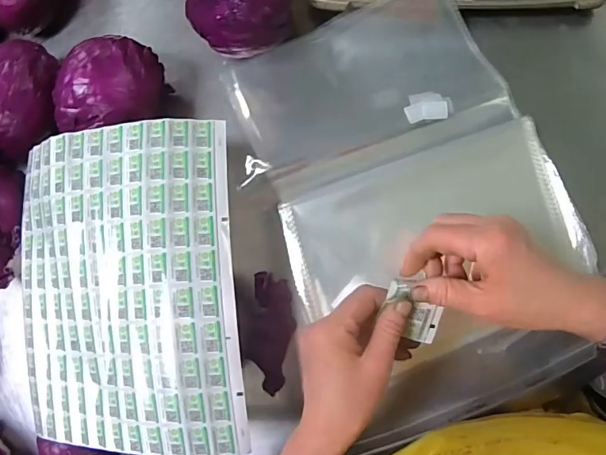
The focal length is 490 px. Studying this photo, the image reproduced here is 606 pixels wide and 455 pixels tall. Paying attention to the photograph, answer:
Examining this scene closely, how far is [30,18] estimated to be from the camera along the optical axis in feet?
1.66

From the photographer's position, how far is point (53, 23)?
0.55 metres

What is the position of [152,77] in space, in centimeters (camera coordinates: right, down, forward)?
(-15.2, -14.6, 45.5)

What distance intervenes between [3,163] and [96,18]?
0.22 metres

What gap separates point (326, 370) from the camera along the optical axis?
318 mm

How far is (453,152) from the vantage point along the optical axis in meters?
0.45

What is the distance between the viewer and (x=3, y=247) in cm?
42.0

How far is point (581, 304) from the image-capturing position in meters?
0.27

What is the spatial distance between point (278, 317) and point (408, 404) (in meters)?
0.15

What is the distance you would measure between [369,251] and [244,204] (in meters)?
0.14

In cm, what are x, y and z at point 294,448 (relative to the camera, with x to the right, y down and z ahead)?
(-0.8, 15.2, 31.4)

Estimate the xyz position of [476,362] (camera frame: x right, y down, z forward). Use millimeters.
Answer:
(161, 130, 431)

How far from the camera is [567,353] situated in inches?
16.30

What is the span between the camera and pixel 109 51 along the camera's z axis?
41.4 centimetres

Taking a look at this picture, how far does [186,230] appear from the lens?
389mm
